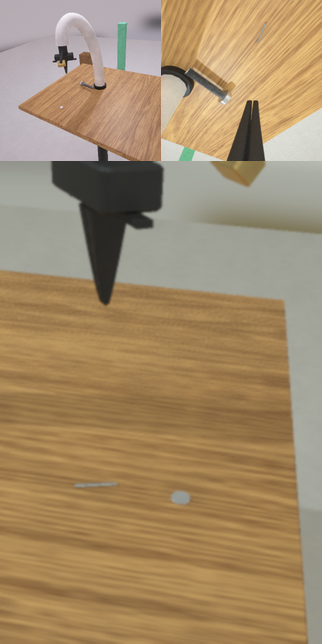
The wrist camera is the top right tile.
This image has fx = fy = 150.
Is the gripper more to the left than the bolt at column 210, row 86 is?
No
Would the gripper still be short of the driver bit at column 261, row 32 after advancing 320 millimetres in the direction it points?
No
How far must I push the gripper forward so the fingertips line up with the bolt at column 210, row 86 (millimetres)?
170 millimetres from the fingertips.
